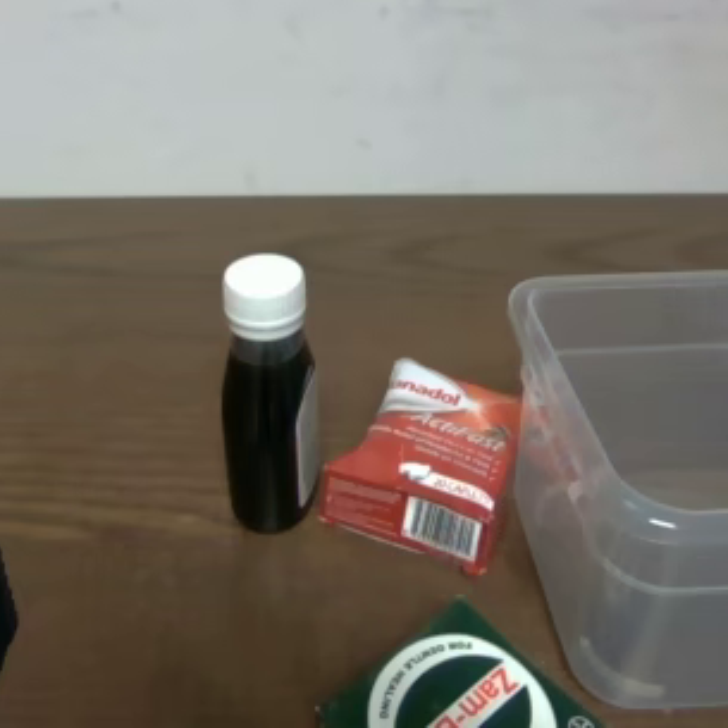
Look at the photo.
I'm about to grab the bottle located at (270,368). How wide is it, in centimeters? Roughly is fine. Around 4 centimeters.
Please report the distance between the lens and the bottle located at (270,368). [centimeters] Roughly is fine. Around 28 centimeters.
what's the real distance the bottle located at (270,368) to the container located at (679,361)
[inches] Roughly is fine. Around 7 inches.
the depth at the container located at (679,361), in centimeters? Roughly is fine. Around 32 centimeters.
